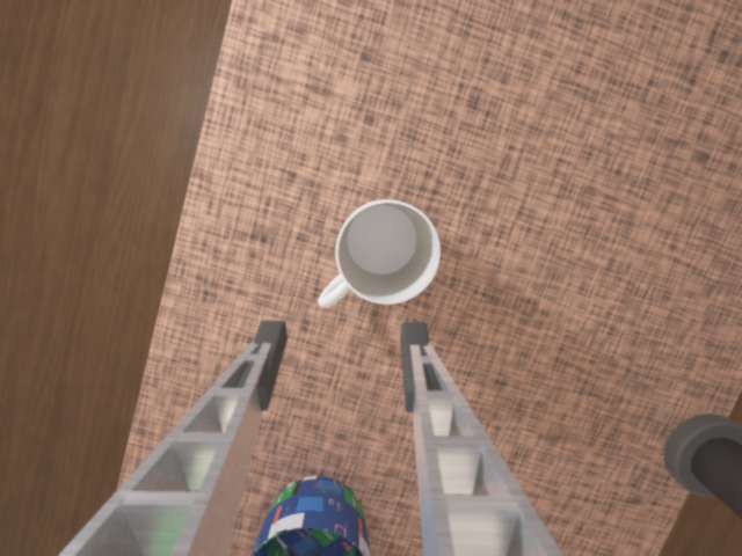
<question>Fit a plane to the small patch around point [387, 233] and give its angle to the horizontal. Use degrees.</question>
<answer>about 0 deg</answer>
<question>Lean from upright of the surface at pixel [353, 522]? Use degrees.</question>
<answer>about 4 deg</answer>
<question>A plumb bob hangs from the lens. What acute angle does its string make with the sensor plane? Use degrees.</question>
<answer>about 79 deg</answer>
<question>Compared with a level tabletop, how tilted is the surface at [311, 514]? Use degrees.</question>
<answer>about 88 deg</answer>
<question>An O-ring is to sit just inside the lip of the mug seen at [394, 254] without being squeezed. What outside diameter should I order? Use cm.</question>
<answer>about 8 cm</answer>
